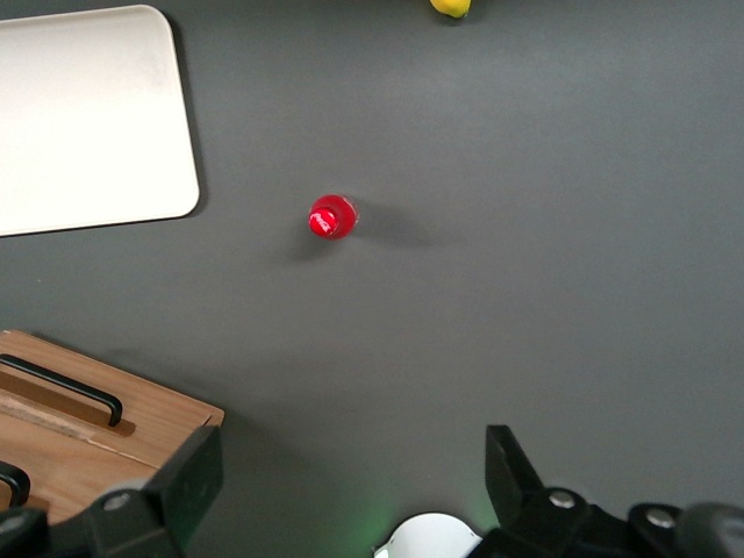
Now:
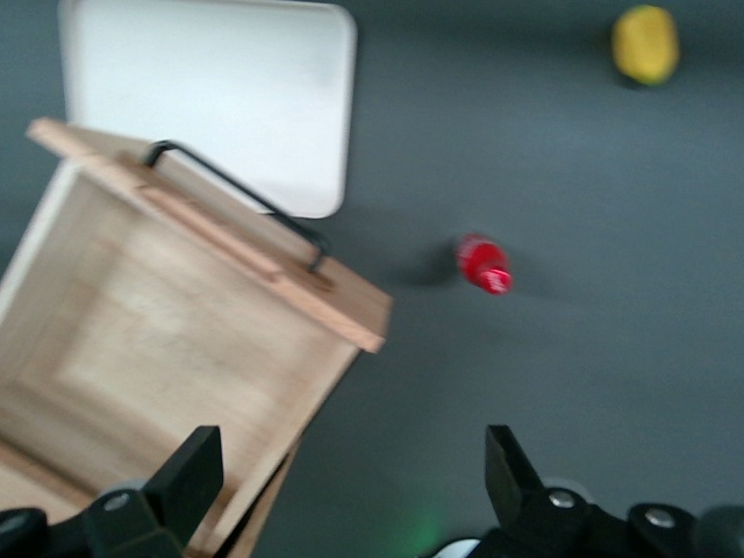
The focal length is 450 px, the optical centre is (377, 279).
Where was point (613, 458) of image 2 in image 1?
[539, 395]
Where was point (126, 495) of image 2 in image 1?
on the gripper
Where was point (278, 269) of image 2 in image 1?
moved
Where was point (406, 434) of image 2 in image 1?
[326, 417]
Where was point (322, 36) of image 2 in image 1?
[145, 38]
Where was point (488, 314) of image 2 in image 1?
[374, 275]
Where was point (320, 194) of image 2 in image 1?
[179, 193]
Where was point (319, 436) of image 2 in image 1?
[240, 439]
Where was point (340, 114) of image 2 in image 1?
[180, 109]
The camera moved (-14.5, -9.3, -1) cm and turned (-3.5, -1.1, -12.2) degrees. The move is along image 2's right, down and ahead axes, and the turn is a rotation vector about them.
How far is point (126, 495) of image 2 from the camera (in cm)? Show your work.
Same point in image 1: it moves with the camera, so can't triangulate
Depth ≈ 9.9 cm
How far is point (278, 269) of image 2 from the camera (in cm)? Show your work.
Same point in image 1: it moved, so can't triangulate
Depth ≈ 29.3 cm
